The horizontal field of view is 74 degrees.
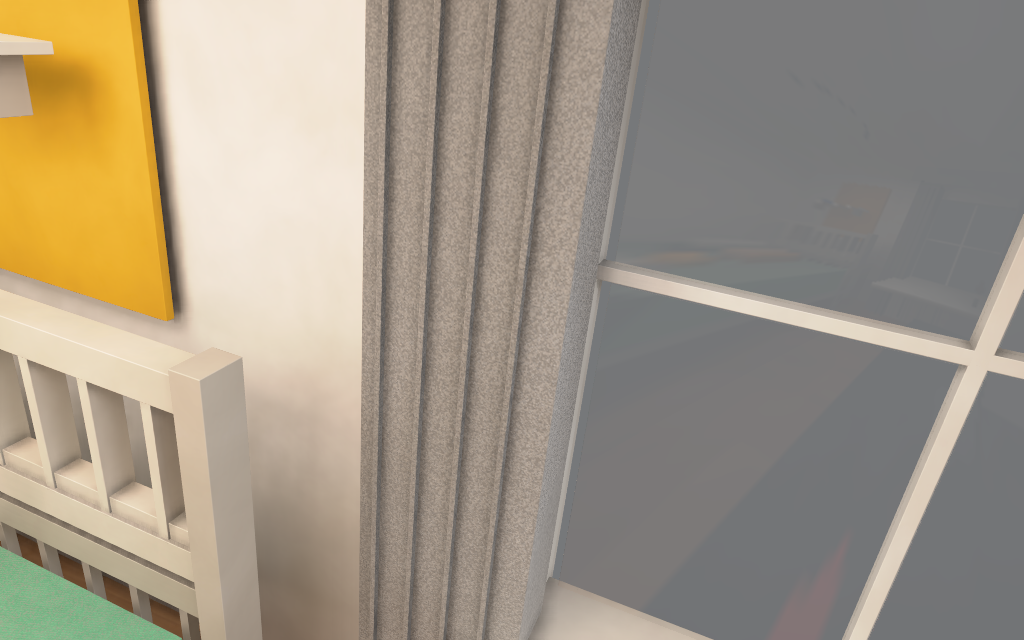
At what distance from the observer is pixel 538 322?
3.766 feet

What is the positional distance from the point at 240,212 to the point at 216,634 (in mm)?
901

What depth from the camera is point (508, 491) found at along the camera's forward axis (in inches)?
51.32

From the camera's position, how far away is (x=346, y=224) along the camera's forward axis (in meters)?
1.438

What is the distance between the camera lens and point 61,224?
170.6 cm

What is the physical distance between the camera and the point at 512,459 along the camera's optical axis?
4.175 feet

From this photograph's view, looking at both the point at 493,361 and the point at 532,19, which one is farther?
the point at 493,361

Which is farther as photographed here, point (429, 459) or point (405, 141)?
point (429, 459)

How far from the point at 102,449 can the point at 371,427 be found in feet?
1.738

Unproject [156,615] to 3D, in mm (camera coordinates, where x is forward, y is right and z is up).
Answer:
(2235, -1175, -977)

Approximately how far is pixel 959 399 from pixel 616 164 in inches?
28.68

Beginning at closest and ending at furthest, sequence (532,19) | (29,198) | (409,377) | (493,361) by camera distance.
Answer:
(532,19)
(493,361)
(409,377)
(29,198)

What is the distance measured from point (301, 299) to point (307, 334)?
0.087 meters

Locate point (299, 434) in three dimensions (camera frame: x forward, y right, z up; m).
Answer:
(1.723, -0.542, -0.292)

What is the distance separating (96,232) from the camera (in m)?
1.667

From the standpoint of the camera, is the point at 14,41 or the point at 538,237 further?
the point at 14,41

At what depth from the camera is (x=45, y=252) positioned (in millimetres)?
1770

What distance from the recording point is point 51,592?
1.443 m

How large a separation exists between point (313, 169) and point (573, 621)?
3.883ft

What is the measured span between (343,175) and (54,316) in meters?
0.620

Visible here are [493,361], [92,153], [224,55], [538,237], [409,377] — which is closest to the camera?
[538,237]

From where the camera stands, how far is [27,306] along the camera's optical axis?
1.340 meters

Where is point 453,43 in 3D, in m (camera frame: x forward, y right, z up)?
(1.034, -0.089, 0.423)
